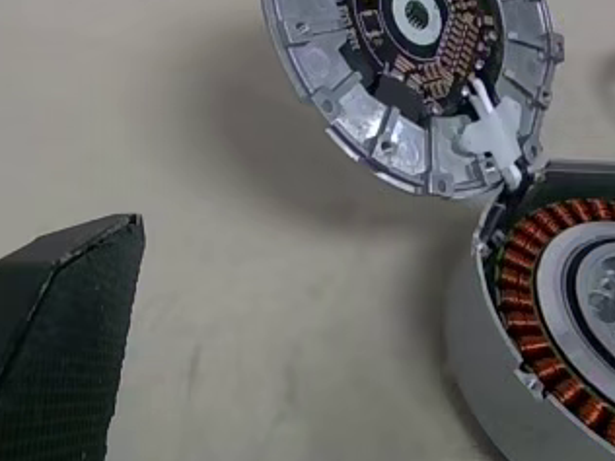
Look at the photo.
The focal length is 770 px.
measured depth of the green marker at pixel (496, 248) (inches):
No green marker in view.
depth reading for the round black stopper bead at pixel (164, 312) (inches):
Round black stopper bead not found.
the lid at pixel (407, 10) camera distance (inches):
7
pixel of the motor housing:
(610, 380)
